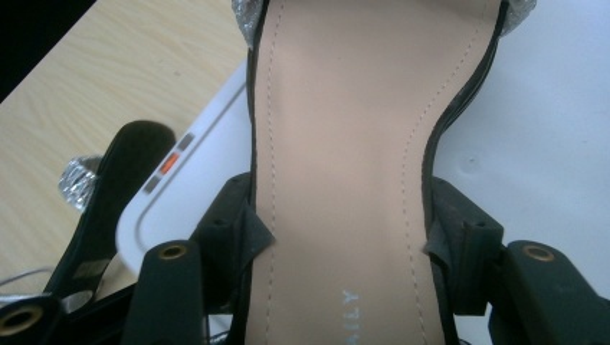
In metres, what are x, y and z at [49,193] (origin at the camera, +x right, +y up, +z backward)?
(-0.301, -0.025, -0.367)

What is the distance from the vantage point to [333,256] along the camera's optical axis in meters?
0.08

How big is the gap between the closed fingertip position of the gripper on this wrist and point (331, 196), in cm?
2.4

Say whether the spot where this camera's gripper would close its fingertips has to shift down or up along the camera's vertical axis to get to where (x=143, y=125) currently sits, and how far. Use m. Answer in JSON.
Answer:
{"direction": "up", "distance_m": 0.051}

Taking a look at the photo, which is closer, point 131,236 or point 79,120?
point 131,236

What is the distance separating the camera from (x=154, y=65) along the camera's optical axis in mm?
388

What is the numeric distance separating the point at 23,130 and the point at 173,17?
0.24 meters

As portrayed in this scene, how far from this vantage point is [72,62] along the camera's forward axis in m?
0.41

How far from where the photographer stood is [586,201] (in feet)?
0.88

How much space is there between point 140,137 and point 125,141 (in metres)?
0.01

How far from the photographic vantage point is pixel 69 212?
0.36 m

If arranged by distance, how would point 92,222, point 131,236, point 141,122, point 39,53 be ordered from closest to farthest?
point 131,236 → point 92,222 → point 141,122 → point 39,53

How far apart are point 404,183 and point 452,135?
23.6 cm

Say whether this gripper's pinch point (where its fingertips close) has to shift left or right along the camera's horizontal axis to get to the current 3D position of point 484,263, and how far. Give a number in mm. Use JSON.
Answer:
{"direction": "right", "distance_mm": 33}

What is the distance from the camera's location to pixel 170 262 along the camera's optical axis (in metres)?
0.06

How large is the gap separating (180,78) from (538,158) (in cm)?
38.7

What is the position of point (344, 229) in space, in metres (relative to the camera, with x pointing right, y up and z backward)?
(0.011, -0.016, -0.085)

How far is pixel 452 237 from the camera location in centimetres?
7.7

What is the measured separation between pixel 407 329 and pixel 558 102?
318 mm

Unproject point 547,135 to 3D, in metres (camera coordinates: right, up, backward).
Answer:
(0.222, 0.033, -0.284)

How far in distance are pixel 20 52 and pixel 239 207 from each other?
561 mm

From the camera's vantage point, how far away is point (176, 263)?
2.47 inches

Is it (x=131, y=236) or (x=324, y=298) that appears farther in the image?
(x=131, y=236)

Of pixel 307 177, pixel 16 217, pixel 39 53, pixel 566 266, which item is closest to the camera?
pixel 566 266

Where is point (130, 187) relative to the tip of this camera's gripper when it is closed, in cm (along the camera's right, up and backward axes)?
(-16.6, -0.7, -16.8)

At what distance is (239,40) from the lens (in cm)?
37.6

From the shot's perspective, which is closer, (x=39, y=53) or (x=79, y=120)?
(x=79, y=120)
